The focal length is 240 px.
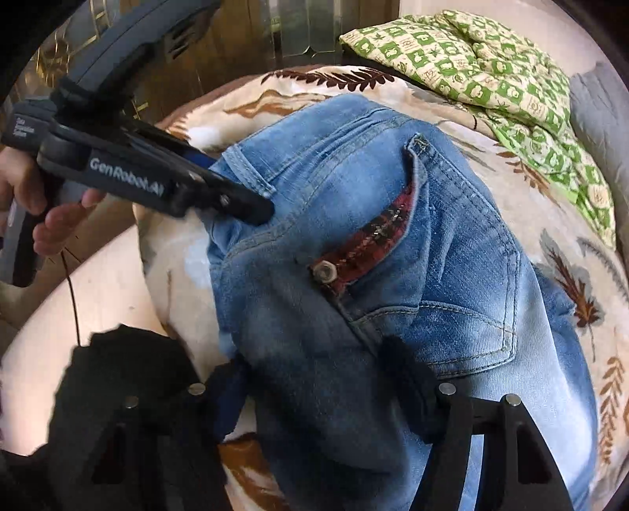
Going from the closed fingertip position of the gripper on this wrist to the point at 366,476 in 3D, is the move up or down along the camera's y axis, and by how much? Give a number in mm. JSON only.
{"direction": "down", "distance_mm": 45}

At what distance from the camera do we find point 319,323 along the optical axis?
0.333 feet

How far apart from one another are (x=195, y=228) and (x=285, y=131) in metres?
0.103

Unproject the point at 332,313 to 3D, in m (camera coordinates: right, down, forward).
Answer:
(0.006, 0.015, 0.104)

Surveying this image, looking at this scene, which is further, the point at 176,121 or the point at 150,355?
the point at 176,121

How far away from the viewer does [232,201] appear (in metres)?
0.114

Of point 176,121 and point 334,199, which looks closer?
point 334,199

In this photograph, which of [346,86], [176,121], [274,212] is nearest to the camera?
[274,212]

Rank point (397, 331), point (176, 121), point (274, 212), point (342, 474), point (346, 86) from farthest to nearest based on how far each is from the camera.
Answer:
point (346, 86) → point (176, 121) → point (274, 212) → point (397, 331) → point (342, 474)

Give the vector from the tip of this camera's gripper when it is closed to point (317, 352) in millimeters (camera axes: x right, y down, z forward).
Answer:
(-1, -6, -32)

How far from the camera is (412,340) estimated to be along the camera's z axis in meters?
0.108

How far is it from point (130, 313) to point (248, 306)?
2.359 ft

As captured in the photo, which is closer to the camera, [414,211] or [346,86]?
[414,211]

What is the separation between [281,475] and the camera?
8.3cm

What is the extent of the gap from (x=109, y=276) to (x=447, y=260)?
96.9 cm

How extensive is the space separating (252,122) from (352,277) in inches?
9.37

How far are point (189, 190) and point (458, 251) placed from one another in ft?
0.423

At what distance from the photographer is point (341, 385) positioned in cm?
9.1

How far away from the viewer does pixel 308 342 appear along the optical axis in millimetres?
98

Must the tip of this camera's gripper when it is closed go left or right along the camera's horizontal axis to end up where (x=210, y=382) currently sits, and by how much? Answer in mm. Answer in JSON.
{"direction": "left", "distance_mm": 41}

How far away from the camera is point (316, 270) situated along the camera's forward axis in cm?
10.8

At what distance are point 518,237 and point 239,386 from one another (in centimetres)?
25.4

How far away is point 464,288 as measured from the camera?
10.8 centimetres

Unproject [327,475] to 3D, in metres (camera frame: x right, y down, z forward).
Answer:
(0.004, 0.082, 0.076)

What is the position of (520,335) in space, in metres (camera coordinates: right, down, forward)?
(0.109, 0.031, 0.094)

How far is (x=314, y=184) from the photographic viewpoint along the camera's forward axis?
0.124 metres

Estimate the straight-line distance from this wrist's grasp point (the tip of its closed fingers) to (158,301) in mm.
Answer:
128
